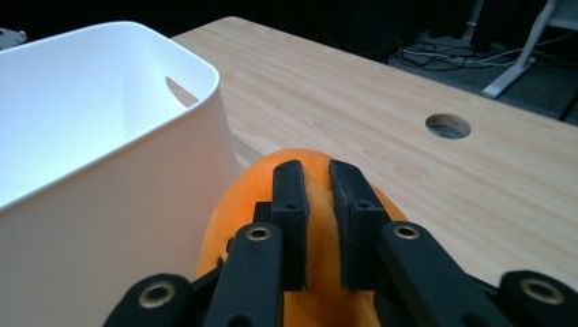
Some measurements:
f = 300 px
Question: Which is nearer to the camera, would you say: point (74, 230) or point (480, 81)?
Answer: Point (74, 230), I think.

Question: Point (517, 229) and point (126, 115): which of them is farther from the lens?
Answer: Point (126, 115) is farther.

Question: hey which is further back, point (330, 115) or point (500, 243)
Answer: Point (330, 115), it's more distant.

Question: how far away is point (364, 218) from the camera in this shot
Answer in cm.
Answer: That's 7.6 cm.

